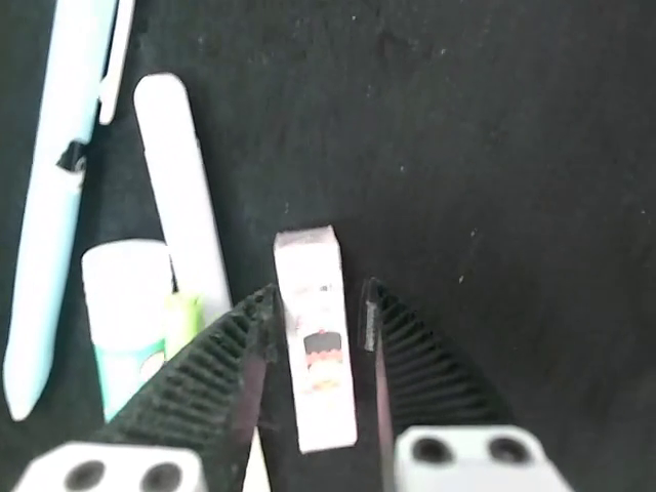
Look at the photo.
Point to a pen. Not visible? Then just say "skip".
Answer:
(56,205)
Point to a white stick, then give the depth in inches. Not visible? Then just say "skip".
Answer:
(186,195), 4.7 inches
